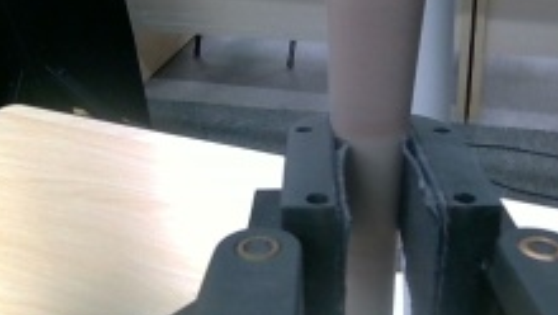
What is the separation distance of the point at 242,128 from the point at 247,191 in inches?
51.87

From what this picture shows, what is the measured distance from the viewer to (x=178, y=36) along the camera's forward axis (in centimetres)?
228.9

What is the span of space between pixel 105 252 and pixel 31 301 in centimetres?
6.7

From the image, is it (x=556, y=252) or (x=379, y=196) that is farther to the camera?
(x=379, y=196)

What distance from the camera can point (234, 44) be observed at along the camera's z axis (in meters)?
2.339

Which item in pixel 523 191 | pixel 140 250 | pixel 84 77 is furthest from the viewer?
pixel 84 77

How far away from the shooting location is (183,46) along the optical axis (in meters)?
2.332

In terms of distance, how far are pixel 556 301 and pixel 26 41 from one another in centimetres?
171.4

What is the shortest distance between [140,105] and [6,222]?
113.0 cm

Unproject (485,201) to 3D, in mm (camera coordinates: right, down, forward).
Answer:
(29, 6, 75)

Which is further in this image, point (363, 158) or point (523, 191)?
point (523, 191)

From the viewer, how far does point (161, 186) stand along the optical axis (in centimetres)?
56.6

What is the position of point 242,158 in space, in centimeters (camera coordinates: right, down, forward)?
(-3.7, 0.1, 58.5)

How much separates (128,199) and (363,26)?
1.663 feet

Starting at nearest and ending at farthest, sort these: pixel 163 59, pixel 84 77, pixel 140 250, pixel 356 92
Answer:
pixel 356 92
pixel 140 250
pixel 84 77
pixel 163 59

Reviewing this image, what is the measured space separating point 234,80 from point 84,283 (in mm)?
1675

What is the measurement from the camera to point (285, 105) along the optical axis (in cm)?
192.6

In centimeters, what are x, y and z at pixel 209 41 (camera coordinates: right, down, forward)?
(-29.6, -49.9, 238.2)

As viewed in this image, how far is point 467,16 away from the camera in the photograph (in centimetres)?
146.7

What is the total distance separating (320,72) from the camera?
81.01 inches

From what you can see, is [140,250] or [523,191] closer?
[140,250]

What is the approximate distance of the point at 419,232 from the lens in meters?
0.085

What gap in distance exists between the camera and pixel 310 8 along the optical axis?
1632 mm
